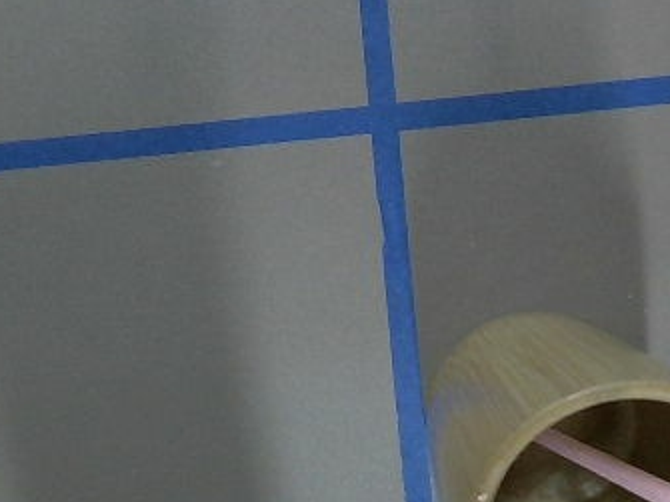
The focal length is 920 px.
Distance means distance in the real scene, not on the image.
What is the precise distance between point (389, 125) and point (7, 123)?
13.8cm

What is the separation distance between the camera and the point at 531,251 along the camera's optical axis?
333mm

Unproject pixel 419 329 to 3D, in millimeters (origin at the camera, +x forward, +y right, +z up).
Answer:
(337, 31, -28)

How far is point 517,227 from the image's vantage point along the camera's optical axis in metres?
0.33

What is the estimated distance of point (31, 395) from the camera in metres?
0.34

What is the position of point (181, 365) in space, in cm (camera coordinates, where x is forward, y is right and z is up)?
(34.0, -5.6, -4.2)

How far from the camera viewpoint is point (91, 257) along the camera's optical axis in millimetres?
338

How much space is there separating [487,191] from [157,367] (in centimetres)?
13.6

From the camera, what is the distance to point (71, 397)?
34.3 centimetres

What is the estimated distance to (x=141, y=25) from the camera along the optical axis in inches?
13.02

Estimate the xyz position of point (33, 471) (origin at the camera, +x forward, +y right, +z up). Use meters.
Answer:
(0.346, -0.111, -0.081)

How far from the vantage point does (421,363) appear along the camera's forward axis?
33.8cm

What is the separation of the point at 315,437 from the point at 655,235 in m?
0.14

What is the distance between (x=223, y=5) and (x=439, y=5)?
0.253ft

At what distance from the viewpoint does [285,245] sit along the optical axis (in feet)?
1.10

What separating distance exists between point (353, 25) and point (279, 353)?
0.12 m

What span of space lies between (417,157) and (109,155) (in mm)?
111

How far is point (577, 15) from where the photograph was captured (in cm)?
32.5
